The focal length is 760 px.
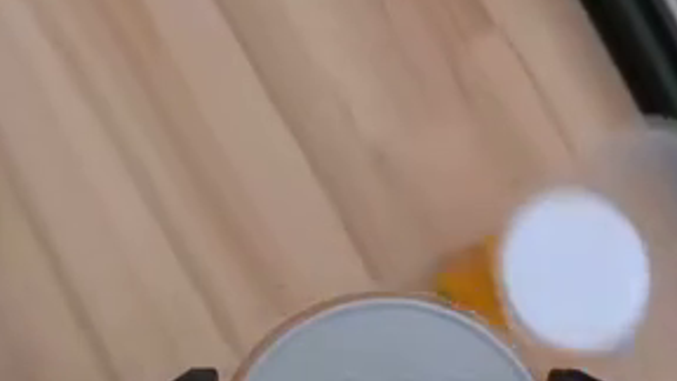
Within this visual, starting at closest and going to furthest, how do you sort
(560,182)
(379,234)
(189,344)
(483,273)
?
(483,273), (189,344), (379,234), (560,182)

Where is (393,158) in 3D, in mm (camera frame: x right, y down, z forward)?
(20, -11, 288)

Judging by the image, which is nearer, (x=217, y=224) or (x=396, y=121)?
(x=217, y=224)

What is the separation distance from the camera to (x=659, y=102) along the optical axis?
311 mm

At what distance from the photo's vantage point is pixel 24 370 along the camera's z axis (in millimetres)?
245

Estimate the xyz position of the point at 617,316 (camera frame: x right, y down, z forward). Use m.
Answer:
(0.079, 0.036, 0.215)

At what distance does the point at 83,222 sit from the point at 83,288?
23mm

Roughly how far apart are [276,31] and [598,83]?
130 mm

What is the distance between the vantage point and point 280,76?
0.937 ft

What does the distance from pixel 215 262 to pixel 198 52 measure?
0.076 meters

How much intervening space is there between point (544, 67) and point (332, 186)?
3.93 inches

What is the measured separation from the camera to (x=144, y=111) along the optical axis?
0.893 ft

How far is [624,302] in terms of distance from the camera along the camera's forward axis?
0.707 feet

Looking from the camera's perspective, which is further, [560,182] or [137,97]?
[560,182]

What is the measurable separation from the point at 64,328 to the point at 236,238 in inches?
2.58

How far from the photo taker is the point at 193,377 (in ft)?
0.326

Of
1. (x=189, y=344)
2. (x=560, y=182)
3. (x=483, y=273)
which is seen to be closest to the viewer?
(x=483, y=273)

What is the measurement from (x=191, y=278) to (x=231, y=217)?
2.6cm

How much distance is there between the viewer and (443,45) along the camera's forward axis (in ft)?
0.991

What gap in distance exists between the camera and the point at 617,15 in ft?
1.009

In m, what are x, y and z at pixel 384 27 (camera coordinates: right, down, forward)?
(0.017, -0.061, 0.298)

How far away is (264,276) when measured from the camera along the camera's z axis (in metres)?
0.269

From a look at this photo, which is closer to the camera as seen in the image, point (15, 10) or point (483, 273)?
point (483, 273)
